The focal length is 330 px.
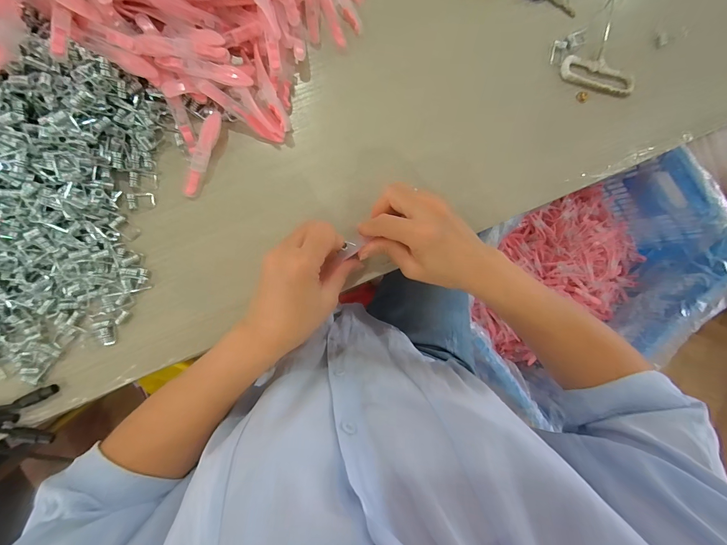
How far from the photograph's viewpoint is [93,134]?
0.902ft

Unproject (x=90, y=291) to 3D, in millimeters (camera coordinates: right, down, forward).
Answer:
(-245, 17, 295)

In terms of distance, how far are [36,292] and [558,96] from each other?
1.765 ft

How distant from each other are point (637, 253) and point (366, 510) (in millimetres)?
1084

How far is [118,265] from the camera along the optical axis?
11.63 inches

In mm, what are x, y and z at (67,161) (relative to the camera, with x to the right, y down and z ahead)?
(-243, -92, 269)

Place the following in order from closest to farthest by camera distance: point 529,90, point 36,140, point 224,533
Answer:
point 224,533 < point 36,140 < point 529,90

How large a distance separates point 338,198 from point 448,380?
0.196 m

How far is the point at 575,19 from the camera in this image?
1.154 feet

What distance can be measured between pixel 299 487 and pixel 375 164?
0.278m

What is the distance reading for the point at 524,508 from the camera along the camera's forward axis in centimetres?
18.6

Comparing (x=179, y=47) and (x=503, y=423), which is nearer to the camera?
(x=503, y=423)

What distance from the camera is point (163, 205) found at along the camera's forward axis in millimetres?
307

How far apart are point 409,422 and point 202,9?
15.03 inches

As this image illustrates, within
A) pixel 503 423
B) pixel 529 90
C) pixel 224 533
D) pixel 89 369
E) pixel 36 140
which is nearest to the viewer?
pixel 224 533

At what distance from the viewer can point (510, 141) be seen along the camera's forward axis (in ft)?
1.127

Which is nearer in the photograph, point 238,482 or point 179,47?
point 238,482

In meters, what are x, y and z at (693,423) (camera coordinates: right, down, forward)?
(0.250, 0.114, 0.248)

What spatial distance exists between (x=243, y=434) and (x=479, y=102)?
0.369 m

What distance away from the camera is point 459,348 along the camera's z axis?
0.492m

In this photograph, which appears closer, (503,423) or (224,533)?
(224,533)

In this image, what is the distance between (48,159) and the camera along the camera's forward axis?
26.4 cm

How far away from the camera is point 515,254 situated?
32.40 inches
